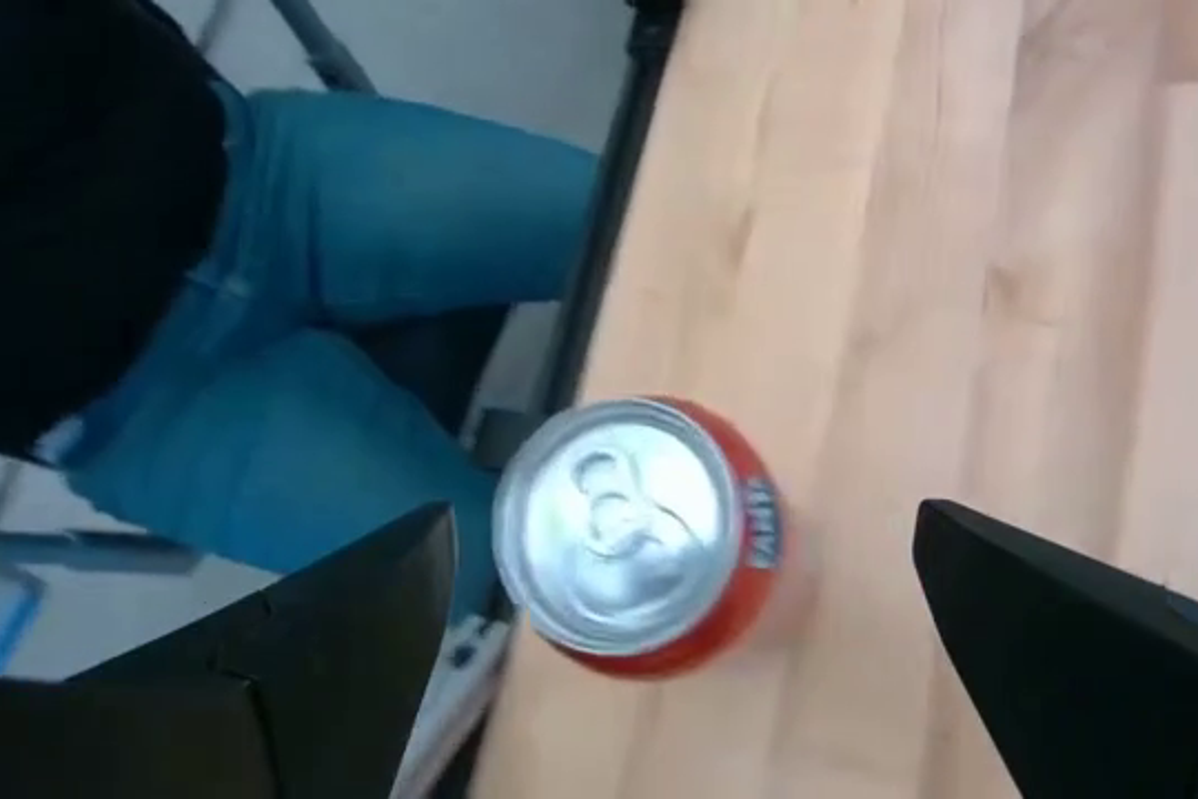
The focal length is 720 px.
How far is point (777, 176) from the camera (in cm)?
29.9
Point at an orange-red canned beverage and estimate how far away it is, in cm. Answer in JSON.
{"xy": [644, 542], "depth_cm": 14.5}
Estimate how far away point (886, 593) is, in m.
0.238
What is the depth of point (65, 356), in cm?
50.5
